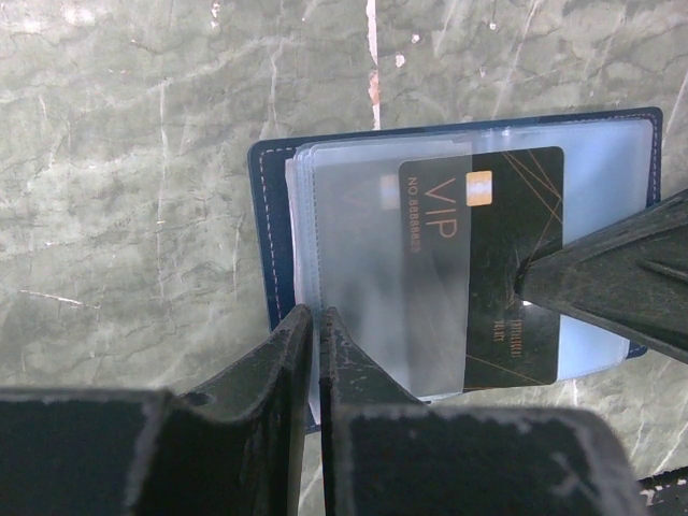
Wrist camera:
How much distance separates the camera from the black VIP credit card at (514,215) in cm? -> 15.9
How far do you reckon the spot at (357,235) is from the frosted sleeve at (363,247) in cm? -> 0.5
What depth would a depth sensor at the camera report for the navy card holder at (272,215) in cm? -> 14.7
the depth at the frosted sleeve at (363,247) in cm? -> 15.1
Q: distance between the black VIP credit card at (514,215) and the navy card holder at (272,215) in cm? -> 8.1
Distance from the spot at (104,56) to the spot at (462,390) in cm? -> 16.0
Camera distance of the spot at (410,81) in cm? -> 15.4
The spot at (27,325) is how far from the camera in cm? -> 13.6
